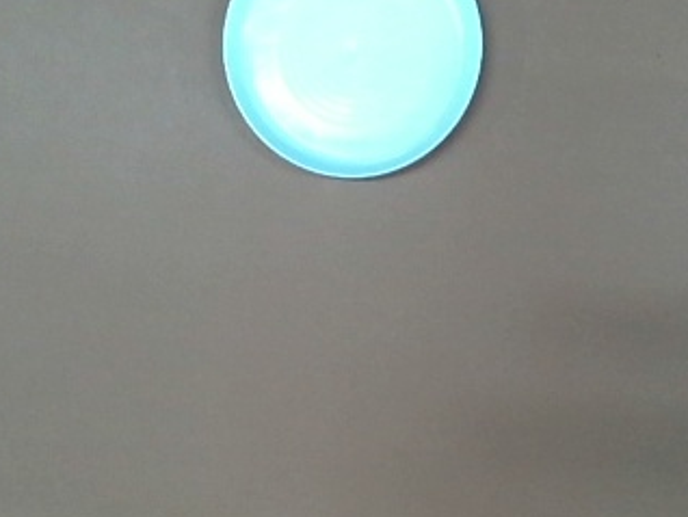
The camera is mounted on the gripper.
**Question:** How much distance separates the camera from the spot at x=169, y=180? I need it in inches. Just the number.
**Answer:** 25.3

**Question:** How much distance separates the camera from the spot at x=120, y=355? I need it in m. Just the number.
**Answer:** 0.657

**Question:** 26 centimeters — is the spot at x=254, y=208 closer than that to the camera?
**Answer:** No.

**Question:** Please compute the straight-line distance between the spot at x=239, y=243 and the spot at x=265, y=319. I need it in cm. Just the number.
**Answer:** 6.1

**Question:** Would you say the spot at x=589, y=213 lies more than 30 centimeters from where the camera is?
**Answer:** Yes.

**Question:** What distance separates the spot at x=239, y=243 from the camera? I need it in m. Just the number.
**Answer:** 0.641

